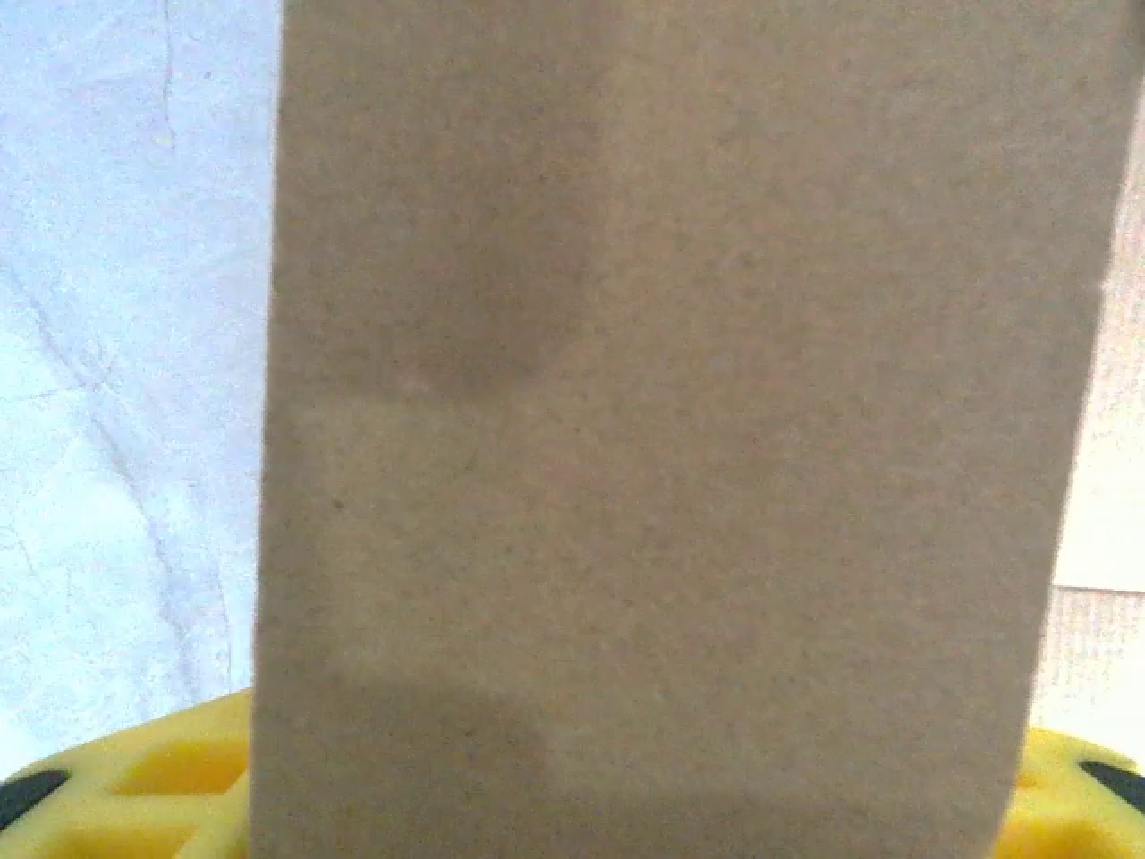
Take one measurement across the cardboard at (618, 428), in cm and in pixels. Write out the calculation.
True size ≈ 4.9 cm
Edges: (267, 428), (1074, 428)
Apparent size = 1074 - 267 = 807 px
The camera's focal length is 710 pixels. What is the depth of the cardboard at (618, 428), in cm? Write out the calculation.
Distance from the camera = focal length · true size / apparent size = 710 · 4.9 / 807 = 4.3 cm
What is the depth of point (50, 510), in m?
0.202
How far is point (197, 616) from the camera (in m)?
0.208
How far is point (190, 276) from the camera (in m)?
0.191
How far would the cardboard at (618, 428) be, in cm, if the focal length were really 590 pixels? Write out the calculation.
Distance from the camera = focal length · true size / apparent size = 590 · 4.9 / 807 = 3.6 cm
